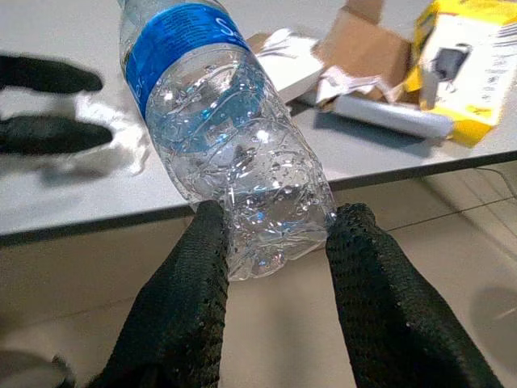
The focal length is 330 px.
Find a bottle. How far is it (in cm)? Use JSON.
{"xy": [229, 143], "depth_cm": 10.3}
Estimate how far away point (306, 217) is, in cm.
10.0
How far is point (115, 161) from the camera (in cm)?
26.3
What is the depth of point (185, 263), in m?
0.068
